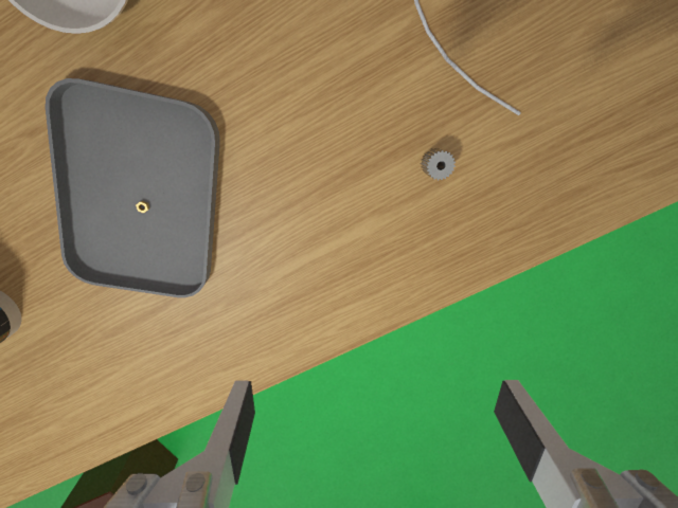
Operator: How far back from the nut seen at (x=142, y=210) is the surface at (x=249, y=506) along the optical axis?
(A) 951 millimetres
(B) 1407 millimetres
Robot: B
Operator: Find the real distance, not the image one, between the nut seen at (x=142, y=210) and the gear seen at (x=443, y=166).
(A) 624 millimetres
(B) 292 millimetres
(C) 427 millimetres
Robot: B
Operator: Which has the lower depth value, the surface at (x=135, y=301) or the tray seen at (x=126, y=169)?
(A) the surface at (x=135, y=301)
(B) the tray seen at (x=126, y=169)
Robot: B
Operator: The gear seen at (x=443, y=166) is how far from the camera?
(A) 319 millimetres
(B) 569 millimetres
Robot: A
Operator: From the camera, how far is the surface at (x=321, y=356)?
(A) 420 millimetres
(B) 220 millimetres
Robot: A
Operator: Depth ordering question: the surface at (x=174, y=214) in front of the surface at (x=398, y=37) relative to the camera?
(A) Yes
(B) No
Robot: B
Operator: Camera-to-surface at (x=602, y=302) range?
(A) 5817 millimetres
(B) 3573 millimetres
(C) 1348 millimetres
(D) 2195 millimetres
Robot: C
